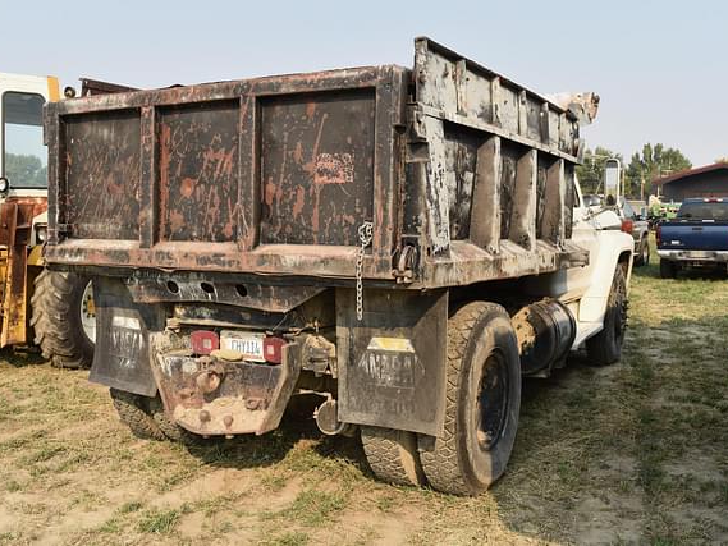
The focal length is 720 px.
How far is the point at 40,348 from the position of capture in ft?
25.6

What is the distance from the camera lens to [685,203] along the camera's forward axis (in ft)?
56.3

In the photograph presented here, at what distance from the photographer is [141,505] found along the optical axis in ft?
13.5

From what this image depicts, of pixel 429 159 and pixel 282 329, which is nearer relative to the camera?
pixel 429 159

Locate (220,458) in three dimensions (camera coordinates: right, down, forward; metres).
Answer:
(-0.98, 1.26, 4.86)

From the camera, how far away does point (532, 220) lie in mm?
5040

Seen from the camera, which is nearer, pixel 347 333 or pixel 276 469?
pixel 347 333

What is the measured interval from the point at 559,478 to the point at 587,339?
10.8ft

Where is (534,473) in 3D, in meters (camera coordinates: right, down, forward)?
(1.10, 1.30, 4.65)

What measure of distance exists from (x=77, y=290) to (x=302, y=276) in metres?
4.60

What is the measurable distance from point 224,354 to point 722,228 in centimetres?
1437

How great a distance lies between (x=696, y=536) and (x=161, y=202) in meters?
3.44

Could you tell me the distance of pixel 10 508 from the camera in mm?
4086

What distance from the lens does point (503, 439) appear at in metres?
4.65

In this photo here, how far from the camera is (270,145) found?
380cm

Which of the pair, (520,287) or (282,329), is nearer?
(282,329)

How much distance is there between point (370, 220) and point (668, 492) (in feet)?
8.30

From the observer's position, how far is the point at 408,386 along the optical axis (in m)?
3.82

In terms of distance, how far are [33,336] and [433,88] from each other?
5878 millimetres

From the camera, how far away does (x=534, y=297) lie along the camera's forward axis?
634cm

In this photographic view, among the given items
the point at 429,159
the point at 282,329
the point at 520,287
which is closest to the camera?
the point at 429,159

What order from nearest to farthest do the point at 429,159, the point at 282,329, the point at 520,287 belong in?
the point at 429,159 → the point at 282,329 → the point at 520,287

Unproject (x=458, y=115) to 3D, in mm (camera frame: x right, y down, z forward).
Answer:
(507, -843, 3843)
